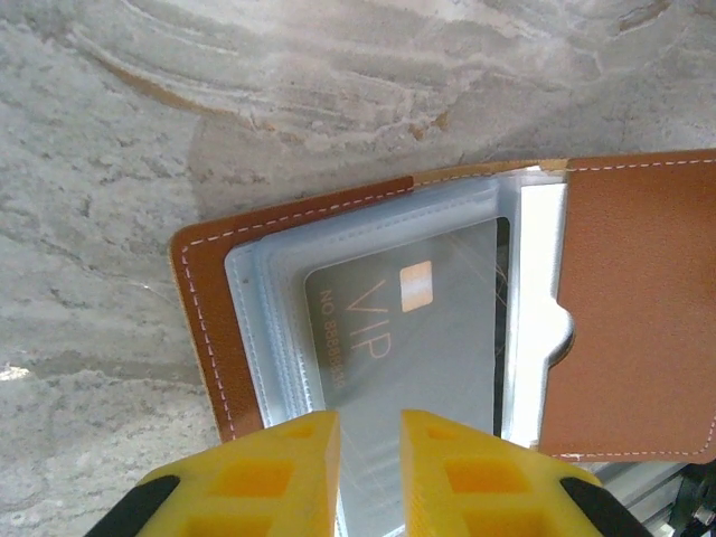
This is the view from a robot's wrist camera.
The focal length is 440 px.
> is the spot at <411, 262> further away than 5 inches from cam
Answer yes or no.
no
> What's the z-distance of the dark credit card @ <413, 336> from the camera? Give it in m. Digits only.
0.104
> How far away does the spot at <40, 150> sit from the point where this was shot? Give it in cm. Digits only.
7.4
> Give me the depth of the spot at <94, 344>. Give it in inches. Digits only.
3.5
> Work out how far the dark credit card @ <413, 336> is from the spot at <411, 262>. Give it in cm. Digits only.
1.9
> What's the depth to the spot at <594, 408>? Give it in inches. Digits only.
5.5
